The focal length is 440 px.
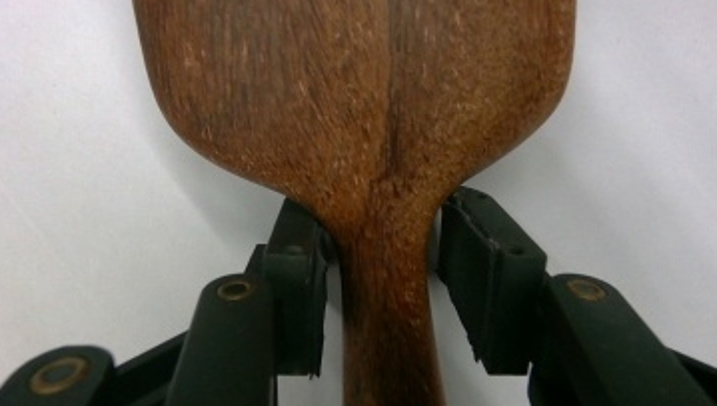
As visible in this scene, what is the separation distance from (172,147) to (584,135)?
10.6 cm

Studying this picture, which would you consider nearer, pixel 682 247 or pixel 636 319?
pixel 636 319

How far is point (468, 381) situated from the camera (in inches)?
4.45

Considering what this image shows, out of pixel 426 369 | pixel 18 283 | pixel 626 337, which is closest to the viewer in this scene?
pixel 626 337

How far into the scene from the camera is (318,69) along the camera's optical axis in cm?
7.2

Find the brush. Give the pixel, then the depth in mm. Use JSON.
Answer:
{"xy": [364, 85], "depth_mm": 73}

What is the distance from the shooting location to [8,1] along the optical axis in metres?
0.106

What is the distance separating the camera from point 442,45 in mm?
72

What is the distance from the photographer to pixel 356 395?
80 mm

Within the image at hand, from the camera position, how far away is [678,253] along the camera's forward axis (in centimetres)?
11.6

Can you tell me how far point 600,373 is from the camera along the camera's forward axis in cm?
5.3

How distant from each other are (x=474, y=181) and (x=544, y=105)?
0.029 metres

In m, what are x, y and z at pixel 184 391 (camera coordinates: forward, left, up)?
(0.048, 0.019, -0.021)

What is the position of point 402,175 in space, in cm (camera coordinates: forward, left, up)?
(7.7, -0.8, 0.5)

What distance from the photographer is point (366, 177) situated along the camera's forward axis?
77mm

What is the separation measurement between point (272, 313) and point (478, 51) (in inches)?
2.08

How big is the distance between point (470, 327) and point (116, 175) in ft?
0.298

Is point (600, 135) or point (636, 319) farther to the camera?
point (600, 135)
